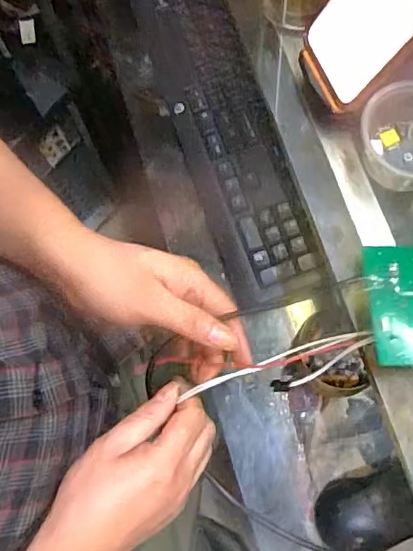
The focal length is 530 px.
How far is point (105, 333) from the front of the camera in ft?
1.792

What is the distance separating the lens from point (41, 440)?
403 millimetres

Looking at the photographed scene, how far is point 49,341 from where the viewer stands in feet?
1.416

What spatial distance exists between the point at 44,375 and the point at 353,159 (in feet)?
0.967

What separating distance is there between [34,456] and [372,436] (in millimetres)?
288

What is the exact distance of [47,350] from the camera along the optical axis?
0.425 m

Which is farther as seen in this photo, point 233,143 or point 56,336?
point 233,143

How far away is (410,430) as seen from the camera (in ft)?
1.161

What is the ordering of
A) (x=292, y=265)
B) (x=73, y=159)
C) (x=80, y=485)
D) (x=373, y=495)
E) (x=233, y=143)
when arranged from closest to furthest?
(x=80, y=485) → (x=373, y=495) → (x=292, y=265) → (x=233, y=143) → (x=73, y=159)

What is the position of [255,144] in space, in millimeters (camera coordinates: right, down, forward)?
(51, -135, 549)

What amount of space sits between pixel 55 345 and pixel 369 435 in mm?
287

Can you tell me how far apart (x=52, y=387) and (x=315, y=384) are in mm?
229

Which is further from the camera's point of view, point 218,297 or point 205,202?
point 205,202

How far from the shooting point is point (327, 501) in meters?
0.439

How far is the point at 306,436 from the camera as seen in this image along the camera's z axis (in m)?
0.471

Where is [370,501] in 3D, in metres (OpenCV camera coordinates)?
(0.137, 0.188, 0.426)

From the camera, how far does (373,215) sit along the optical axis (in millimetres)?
408

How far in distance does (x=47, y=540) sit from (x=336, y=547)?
23.4 centimetres

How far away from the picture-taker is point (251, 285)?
1.648ft

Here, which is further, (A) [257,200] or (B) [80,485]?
(A) [257,200]

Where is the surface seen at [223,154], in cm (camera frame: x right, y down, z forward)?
(1.9, -12.5, 55.2)

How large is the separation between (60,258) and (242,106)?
27.9cm

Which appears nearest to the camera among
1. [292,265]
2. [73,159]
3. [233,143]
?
[292,265]
